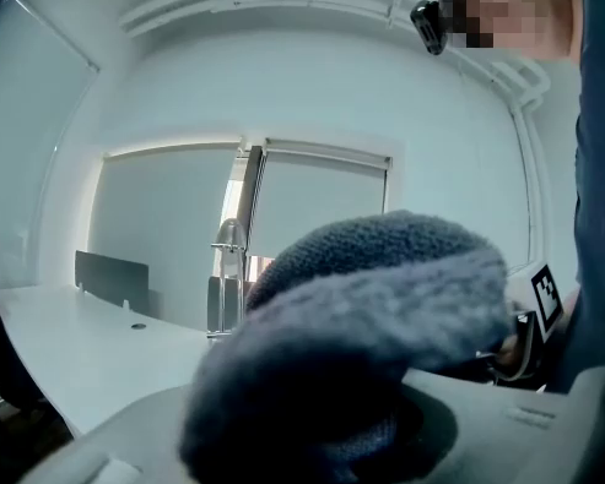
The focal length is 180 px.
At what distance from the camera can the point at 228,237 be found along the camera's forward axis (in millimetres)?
355

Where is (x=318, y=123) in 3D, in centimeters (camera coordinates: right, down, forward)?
(6.6, -62.6, 90.4)

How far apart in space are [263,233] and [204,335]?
0.576 m

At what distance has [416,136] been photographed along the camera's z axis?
878 millimetres

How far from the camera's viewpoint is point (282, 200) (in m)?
1.030

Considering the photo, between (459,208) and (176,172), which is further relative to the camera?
(176,172)

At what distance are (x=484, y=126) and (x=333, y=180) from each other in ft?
4.054

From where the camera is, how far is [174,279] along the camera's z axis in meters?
0.928

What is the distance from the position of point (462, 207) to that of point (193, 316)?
5.244 ft

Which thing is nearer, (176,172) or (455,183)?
(455,183)

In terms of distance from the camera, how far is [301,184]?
40.61 inches

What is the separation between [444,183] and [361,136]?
52.9 centimetres

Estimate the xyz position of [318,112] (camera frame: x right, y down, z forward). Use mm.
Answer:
(64, -705, 914)

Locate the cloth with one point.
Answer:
(360, 336)

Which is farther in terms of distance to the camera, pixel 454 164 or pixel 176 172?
pixel 176 172

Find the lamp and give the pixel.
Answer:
(228, 278)

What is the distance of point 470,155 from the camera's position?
2.791 feet

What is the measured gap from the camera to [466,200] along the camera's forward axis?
2.696 feet

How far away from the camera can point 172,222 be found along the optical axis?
98.1 centimetres
